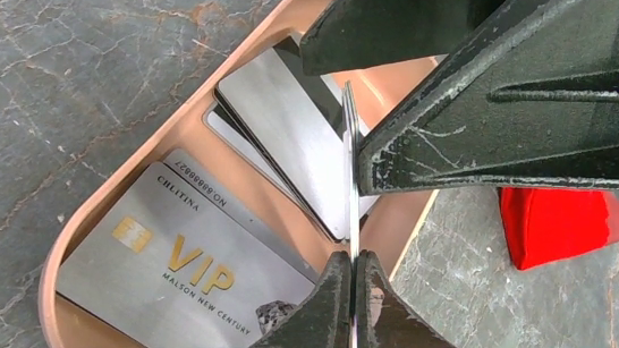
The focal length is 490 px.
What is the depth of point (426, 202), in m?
0.219
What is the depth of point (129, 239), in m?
0.165
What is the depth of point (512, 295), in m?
0.305
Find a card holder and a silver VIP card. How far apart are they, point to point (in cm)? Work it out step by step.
Card holder: at (75, 330), depth ≈ 15.0 cm
Silver VIP card: at (168, 271), depth ≈ 17.1 cm
Difference in the image plane ≈ 2.6 cm
Depth difference = 17.1 − 15.0 = 2.1 cm
Total distance = √(difference in the image plane² + depth difference²) = √(2.6² + 2.1²) = 3.3 cm
